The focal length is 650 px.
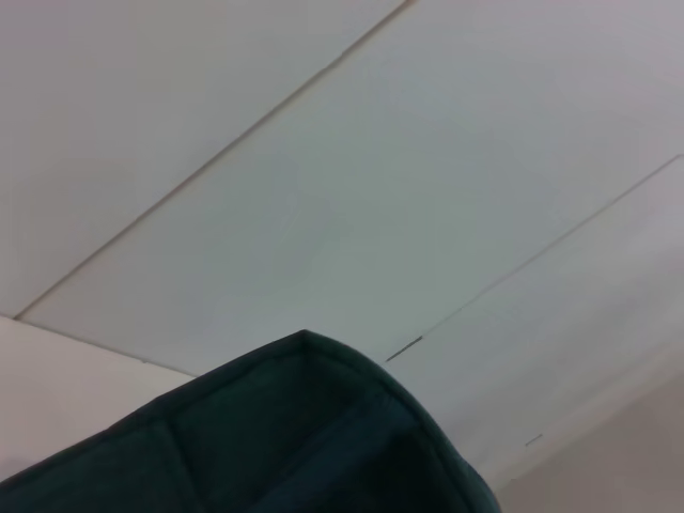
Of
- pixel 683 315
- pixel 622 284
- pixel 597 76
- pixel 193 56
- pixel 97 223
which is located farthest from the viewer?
pixel 683 315

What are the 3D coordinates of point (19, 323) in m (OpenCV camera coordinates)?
(-0.186, 0.037, 0.387)

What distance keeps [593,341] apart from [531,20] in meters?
0.695

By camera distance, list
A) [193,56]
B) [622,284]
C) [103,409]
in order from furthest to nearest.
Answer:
[622,284]
[103,409]
[193,56]

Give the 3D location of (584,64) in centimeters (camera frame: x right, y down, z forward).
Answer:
(16.9, -13.2, 44.5)

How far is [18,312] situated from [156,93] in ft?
0.537

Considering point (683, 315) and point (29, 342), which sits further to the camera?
point (683, 315)

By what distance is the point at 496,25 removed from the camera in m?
0.378

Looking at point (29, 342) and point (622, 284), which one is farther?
point (622, 284)

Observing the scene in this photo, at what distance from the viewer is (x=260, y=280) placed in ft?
1.527

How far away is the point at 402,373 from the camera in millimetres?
728

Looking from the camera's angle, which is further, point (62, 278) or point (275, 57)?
point (62, 278)

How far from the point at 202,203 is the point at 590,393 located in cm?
107.4

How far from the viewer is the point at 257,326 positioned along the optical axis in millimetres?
513

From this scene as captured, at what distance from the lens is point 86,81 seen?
291 mm

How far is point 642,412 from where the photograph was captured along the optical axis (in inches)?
61.81

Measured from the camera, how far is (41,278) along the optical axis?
1.211 feet

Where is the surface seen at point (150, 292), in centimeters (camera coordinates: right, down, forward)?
(-11.9, 2.1, 42.1)

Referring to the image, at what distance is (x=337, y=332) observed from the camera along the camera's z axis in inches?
22.88

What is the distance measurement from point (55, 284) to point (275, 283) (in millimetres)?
154

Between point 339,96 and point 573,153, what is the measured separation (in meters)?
0.251

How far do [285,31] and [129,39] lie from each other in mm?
74

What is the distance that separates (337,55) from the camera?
34.2 cm
